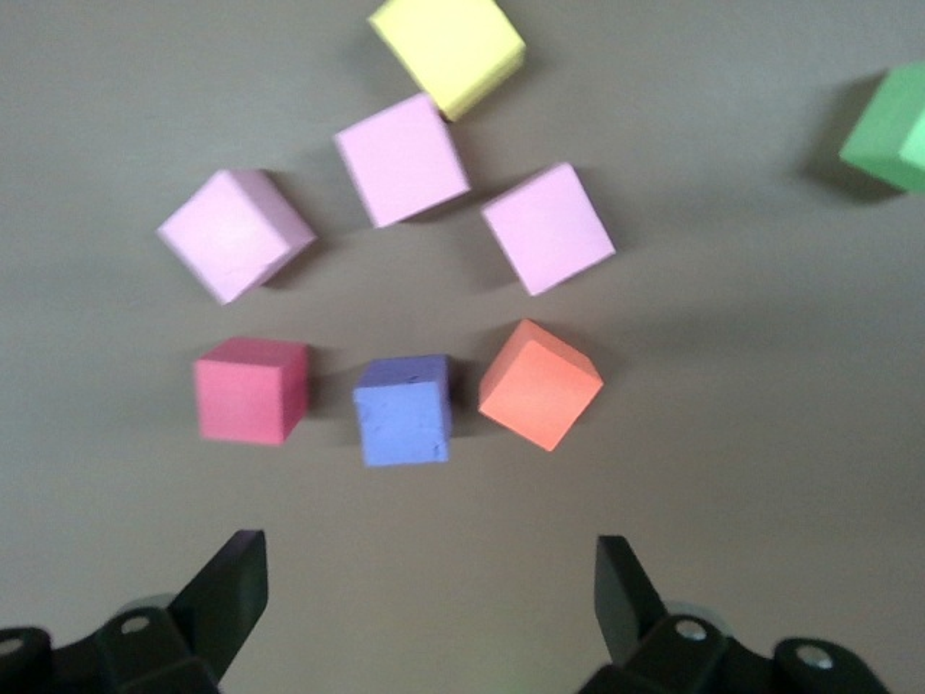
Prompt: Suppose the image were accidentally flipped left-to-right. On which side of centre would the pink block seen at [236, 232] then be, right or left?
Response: Right

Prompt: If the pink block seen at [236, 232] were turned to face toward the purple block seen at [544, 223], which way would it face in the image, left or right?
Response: Right

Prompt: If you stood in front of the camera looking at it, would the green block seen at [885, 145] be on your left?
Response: Yes

